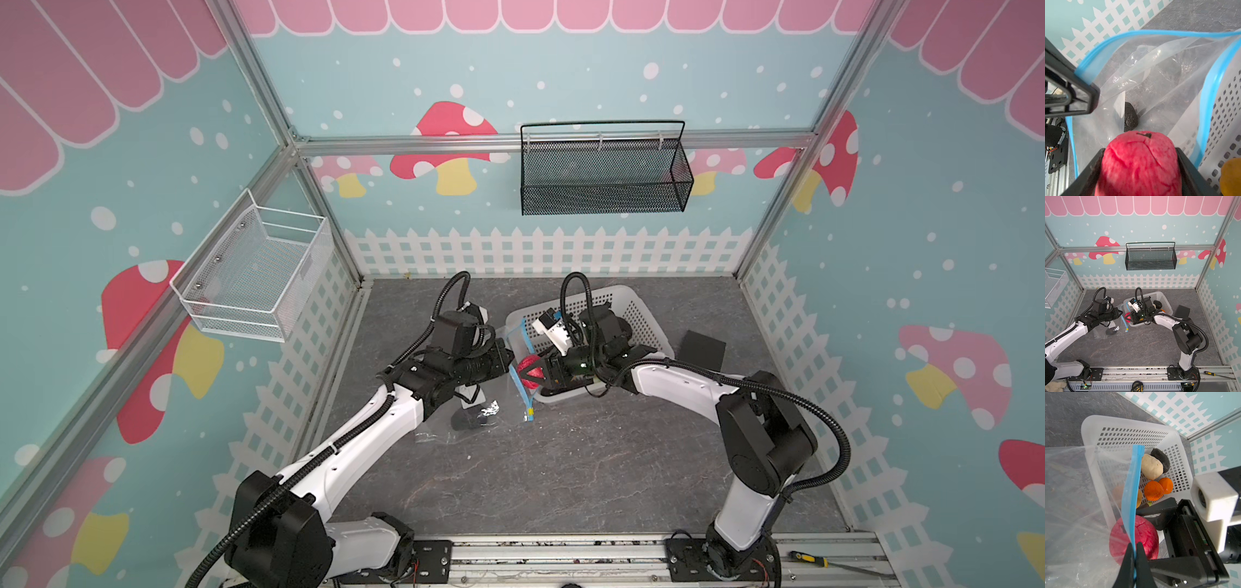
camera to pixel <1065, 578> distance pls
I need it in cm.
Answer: 19.9 cm
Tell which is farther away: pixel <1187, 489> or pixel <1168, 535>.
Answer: pixel <1187, 489>
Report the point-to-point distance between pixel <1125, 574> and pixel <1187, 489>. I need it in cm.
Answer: 40.8 cm
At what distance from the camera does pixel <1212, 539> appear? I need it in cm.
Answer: 13.9 cm
